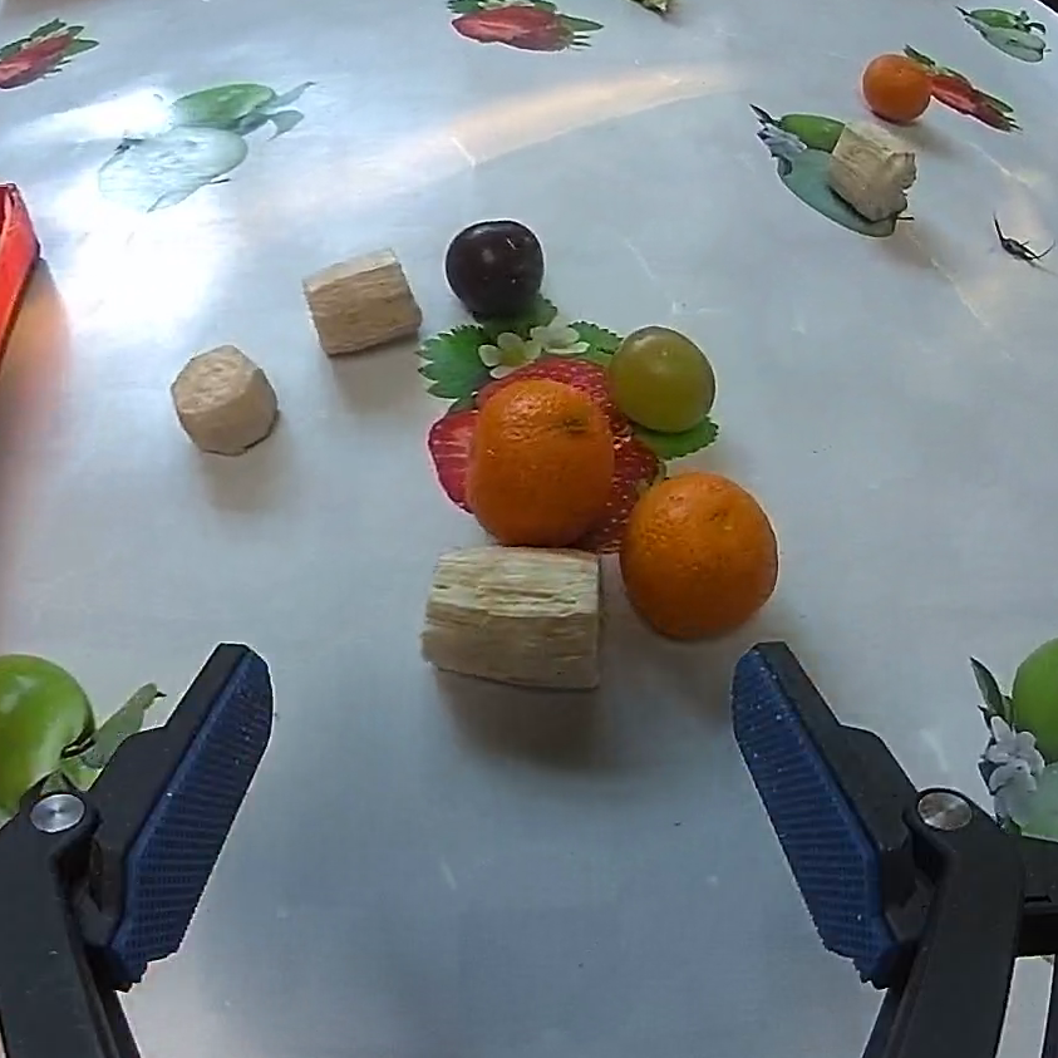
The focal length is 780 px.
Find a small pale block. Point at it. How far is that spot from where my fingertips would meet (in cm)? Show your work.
Where the fingertips would meet: pixel (497, 652), depth ≈ 13.1 cm
Small pale block: pixel (513, 615), depth ≈ 14.3 cm
Forward = object depth − fingertip depth = 14.3 − 13.1 = 1.2 cm
Right of the fingertips ≈ 0.3 cm
Down from the fingertips ≈ -0.4 cm
Straight-line distance = √(forward² + right² + down²) = √(1.2² + 0.3² + (-0.4)²) = 1.3 cm
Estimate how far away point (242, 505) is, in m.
0.180
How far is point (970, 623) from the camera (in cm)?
17.1
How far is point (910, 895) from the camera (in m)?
0.063
